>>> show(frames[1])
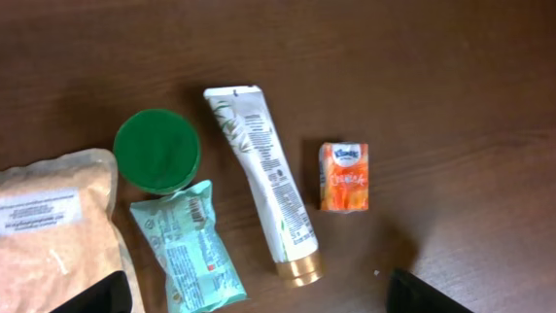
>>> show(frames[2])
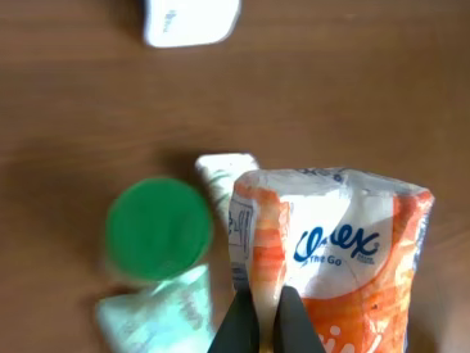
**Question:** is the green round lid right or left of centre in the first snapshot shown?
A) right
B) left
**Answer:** B) left

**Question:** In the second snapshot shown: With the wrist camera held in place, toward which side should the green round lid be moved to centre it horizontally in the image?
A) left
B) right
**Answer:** B) right

